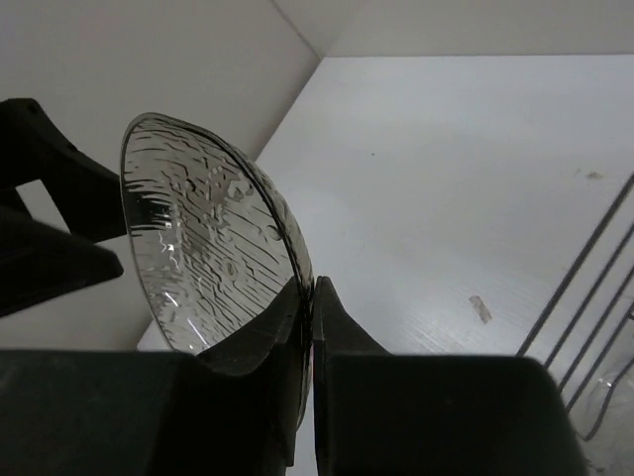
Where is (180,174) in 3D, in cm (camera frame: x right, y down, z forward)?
(-6.9, -2.9, 18.5)

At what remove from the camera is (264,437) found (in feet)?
0.201

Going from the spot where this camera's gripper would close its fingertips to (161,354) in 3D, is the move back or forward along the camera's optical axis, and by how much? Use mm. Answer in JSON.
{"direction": "back", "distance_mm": 116}

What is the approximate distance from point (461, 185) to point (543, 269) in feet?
0.459

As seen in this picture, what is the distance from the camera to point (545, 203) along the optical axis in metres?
0.390

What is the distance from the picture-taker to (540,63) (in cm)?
46.7

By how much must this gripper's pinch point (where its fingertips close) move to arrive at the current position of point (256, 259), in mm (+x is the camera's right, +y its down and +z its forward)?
(-27, -8, 33)

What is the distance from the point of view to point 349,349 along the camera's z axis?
3.08 inches

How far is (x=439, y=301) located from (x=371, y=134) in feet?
0.981

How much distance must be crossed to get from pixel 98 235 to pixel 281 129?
0.566 metres

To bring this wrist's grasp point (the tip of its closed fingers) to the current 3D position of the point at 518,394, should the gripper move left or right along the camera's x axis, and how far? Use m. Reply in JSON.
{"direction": "right", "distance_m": 0.021}

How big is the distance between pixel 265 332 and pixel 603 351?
33.0 cm

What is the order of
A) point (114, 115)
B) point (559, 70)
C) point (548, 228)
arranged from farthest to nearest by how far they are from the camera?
point (114, 115) > point (559, 70) > point (548, 228)

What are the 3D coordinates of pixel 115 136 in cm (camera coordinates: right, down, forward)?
(-35.1, -16.5, 64.3)

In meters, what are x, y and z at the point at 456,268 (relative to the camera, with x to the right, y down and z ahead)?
(0.141, 0.036, 0.419)

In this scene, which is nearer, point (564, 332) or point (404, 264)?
point (564, 332)

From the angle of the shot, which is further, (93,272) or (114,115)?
(114,115)

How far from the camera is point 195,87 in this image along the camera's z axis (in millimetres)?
693

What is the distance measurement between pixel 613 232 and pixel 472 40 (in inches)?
12.55

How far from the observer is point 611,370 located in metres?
0.300

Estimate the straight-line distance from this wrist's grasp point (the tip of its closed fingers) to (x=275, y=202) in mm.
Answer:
34

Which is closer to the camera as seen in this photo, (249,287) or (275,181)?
(249,287)

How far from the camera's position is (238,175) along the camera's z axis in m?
0.167

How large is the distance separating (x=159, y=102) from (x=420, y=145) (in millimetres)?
450

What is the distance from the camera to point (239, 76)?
0.733 m

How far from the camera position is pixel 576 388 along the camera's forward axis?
31.0 centimetres

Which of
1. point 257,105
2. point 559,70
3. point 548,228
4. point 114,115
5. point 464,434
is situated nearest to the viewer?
point 464,434
